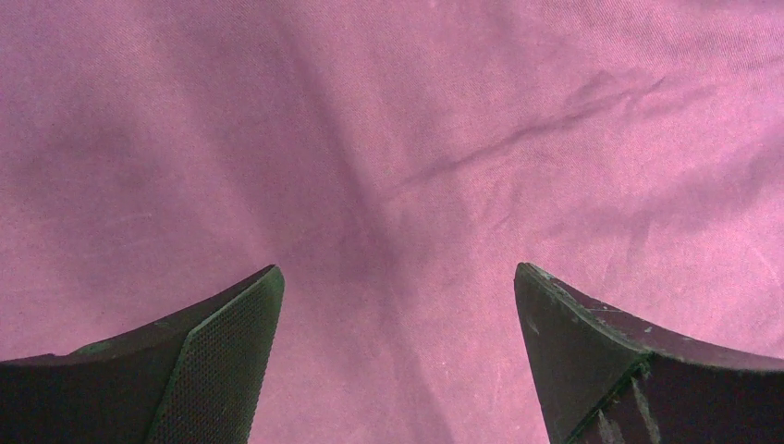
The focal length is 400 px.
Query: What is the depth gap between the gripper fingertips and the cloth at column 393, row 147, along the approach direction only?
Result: ~6.0 cm
